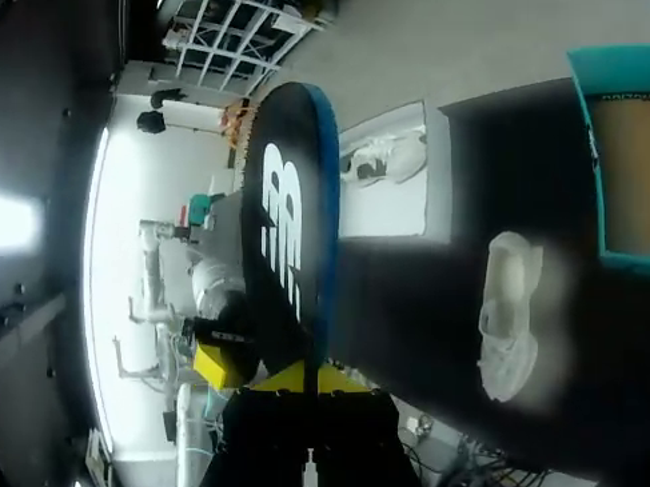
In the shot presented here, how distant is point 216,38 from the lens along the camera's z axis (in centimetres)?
296.0

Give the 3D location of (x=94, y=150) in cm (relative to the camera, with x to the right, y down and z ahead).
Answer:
(-372.6, -160.3, 326.3)

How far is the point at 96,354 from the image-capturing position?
10.274 feet

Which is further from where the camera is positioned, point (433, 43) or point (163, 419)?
point (163, 419)

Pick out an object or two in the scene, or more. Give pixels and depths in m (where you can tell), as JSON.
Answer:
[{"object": "insole", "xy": [283, 230]}, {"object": "white box", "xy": [383, 184], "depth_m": 0.727}, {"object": "shoe", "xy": [509, 316], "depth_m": 0.344}, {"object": "open shoebox", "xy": [635, 64]}]

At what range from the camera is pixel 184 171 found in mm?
4175

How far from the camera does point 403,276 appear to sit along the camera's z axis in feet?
2.130

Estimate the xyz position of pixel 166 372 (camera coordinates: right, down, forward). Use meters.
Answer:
(-1.077, 0.868, 1.547)

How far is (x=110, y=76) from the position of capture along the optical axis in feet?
10.414

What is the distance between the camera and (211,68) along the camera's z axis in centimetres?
413.5

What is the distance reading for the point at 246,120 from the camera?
14.929ft

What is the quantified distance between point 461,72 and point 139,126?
4.550 meters

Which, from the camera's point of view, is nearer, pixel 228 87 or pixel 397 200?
pixel 397 200

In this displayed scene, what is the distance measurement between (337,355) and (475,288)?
498mm

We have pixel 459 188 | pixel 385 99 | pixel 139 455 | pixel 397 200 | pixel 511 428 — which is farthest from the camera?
pixel 139 455

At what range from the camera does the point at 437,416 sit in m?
0.506

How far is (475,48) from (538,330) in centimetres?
168.0

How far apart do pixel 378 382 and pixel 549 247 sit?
0.529 meters
